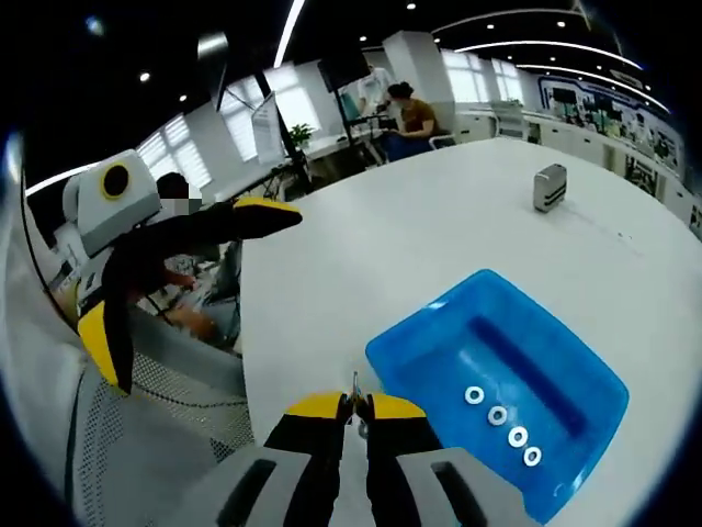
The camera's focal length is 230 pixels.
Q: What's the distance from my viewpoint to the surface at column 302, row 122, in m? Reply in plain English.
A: Measured from the camera, the surface at column 302, row 122 is 3.048 metres away.
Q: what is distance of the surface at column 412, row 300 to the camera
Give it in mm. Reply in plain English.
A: The z-distance from the camera to the surface at column 412, row 300 is 238 millimetres.
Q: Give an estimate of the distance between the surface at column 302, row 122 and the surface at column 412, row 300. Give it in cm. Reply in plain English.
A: Measured point to point, the surface at column 302, row 122 and the surface at column 412, row 300 are 390.3 centimetres apart.
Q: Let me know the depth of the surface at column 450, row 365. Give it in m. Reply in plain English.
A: The camera is separated from the surface at column 450, row 365 by 0.168 metres.
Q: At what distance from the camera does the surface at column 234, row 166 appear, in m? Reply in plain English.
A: Along the camera's viewing axis, the surface at column 234, row 166 is 3.095 metres out.
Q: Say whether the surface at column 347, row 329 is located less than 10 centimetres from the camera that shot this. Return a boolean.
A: false
